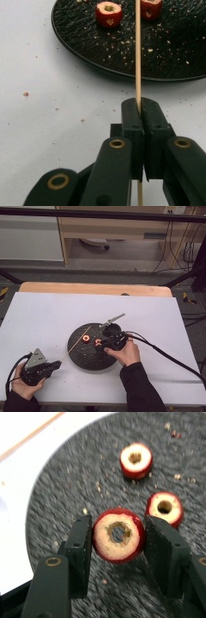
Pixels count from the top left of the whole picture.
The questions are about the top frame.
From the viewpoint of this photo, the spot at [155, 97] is 6.4 inches away.
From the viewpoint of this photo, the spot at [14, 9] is 9.7 inches away.
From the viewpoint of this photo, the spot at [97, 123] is 5.9 inches away.
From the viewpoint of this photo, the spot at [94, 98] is 6.4 inches away.
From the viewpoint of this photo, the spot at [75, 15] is 8.2 inches away.
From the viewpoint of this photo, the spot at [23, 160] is 5.3 inches away.
